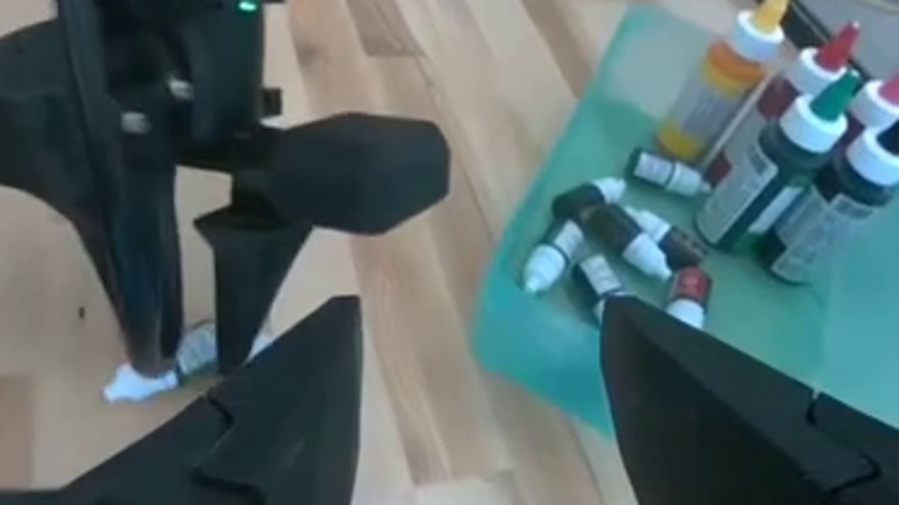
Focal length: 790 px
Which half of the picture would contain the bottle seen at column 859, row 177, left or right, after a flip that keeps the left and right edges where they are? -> right
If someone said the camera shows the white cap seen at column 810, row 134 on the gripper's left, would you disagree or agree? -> disagree
